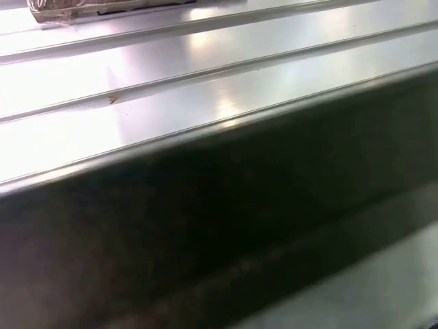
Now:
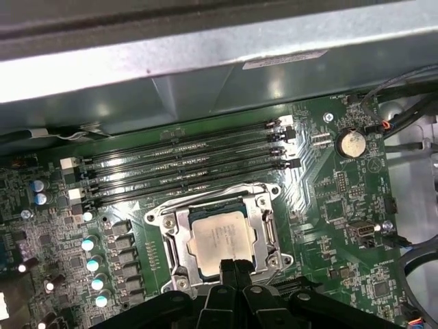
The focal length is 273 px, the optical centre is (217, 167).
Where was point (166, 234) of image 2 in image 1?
out of view
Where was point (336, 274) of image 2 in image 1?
out of view
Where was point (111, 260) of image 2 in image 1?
out of view
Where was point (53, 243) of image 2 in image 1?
out of view
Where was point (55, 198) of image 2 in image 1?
out of view
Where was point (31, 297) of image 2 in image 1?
out of view
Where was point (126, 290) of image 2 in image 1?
out of view
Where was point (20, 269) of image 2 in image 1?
out of view
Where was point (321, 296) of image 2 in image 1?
on the gripper
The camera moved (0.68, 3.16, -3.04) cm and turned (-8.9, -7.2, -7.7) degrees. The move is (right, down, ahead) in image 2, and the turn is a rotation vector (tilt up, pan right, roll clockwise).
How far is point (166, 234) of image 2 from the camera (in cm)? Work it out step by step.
In image 1: out of view, so can't triangulate
Estimated depth ≈ 19.6 cm
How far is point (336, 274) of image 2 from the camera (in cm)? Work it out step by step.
In image 1: out of view, so can't triangulate
Estimated depth ≈ 21.6 cm
